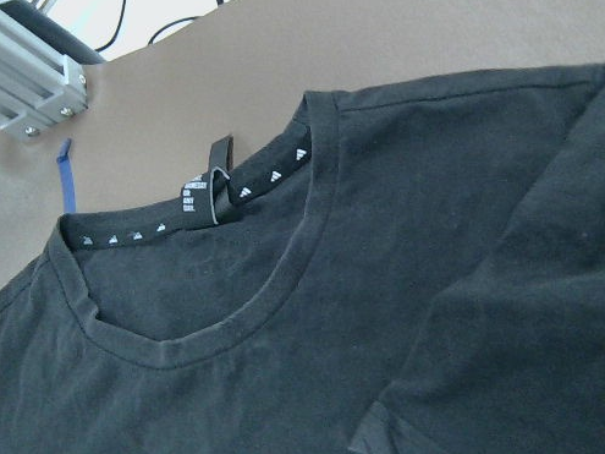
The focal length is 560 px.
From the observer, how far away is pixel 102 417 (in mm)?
317

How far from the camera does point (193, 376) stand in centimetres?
29.9

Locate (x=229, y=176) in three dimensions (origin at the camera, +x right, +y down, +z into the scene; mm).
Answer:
(-42, -29, 326)

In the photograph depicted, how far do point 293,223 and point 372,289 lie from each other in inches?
2.38

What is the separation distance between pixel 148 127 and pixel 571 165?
0.26 meters

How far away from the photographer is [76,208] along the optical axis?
384mm

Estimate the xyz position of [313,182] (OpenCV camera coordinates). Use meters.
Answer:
(0.006, -0.023, 0.303)

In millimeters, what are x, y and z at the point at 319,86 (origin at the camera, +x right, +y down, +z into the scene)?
(10, -82, 333)

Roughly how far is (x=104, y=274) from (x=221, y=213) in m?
0.09

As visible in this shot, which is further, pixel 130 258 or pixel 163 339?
pixel 130 258

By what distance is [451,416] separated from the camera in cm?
23.5

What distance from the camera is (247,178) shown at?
0.32 metres

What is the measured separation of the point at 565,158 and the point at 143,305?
0.24 meters

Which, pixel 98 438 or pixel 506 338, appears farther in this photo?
pixel 98 438

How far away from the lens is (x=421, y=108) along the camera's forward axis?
28.9cm

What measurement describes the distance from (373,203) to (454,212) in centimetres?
4.1

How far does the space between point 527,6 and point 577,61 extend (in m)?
0.04

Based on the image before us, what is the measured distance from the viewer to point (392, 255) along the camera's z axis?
275 mm

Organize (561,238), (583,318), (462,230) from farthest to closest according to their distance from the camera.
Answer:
1. (462,230)
2. (561,238)
3. (583,318)

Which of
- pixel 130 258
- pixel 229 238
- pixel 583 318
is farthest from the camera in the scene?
pixel 130 258

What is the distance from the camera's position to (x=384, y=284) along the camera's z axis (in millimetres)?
272

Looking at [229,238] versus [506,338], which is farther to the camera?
[229,238]

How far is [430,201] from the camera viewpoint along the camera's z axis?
275 millimetres
